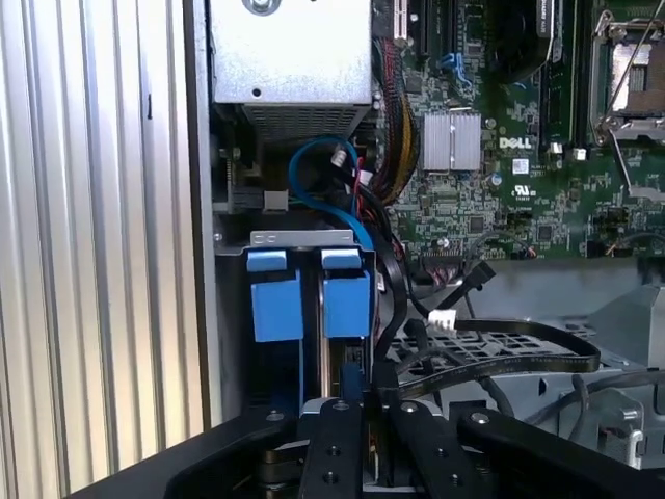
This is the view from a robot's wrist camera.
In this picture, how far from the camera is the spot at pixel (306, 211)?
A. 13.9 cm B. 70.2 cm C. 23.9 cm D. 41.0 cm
C
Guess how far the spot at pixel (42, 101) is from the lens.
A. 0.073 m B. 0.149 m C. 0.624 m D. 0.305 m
D
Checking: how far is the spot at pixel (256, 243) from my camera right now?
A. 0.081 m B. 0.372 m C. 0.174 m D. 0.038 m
C
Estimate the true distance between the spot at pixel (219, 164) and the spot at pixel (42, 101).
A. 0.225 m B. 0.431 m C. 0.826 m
A
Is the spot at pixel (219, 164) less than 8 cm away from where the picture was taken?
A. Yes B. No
B
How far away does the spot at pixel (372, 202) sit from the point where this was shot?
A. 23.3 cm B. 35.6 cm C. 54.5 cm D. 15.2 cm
A
